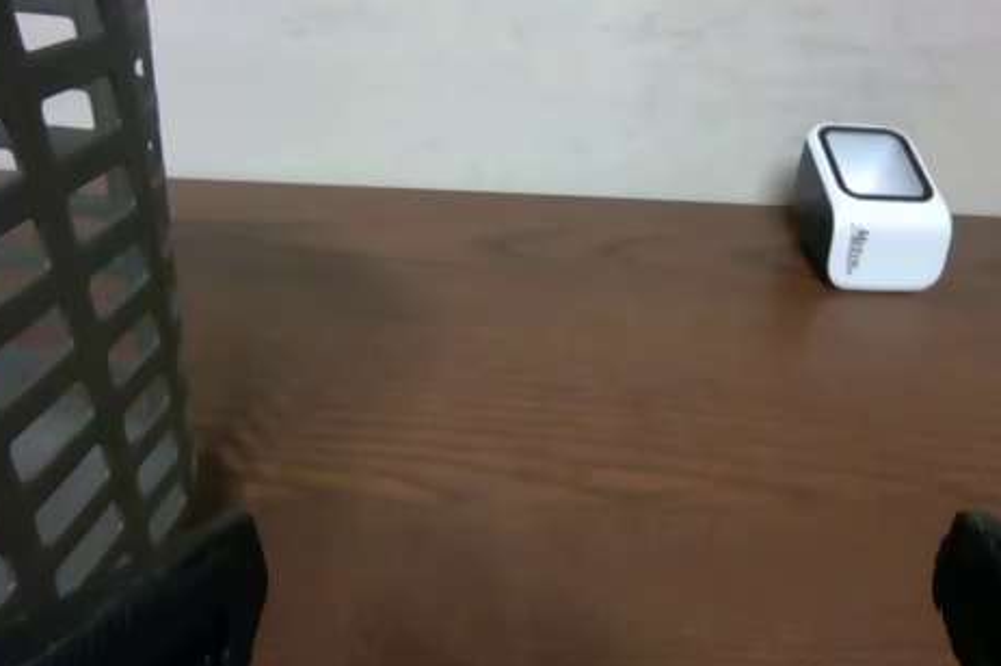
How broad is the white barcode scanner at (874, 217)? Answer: Around 113mm.
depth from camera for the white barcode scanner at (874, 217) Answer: Around 471mm.
